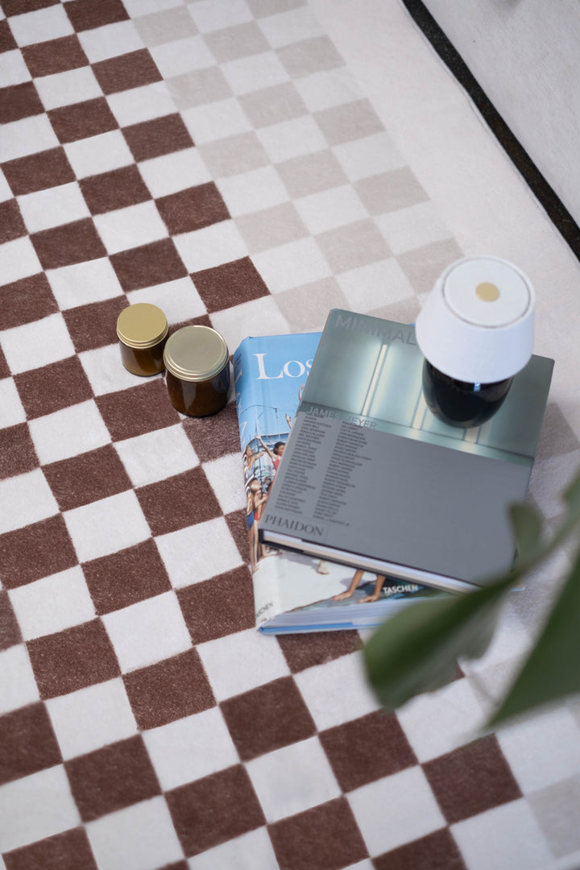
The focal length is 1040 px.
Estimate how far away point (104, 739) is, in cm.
109.3
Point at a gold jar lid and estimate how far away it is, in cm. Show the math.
Pixel: (196, 354)
Edges: (163, 357), (227, 350)
Size in pixels = √((227 - 163)² + (357 - 350)²) = 64 px
Real size ≈ 7.1 cm
Distance = focal length · real size / size in pixels = 1040 · 7.1 / 64 = 115.4 cm
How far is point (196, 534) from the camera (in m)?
1.176
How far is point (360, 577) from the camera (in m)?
1.069
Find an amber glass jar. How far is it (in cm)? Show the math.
Pixel: (197, 370)
Edges: (193, 326), (200, 416)
Size in pixels = √((200 - 193)² + (416 - 326)²) = 90 px
Real size ≈ 10.0 cm
Distance = focal length · real size / size in pixels = 1040 · 10.0 / 90 = 115.6 cm
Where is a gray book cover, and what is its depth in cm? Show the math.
Pixel: (401, 463)
Edges: (299, 408), (507, 523)
Size in pixels = √((507 - 299)² + (523 - 408)²) = 238 px
Real size ≈ 24.6 cm
Distance = focal length · real size / size in pixels = 1040 · 24.6 / 238 = 107.5 cm
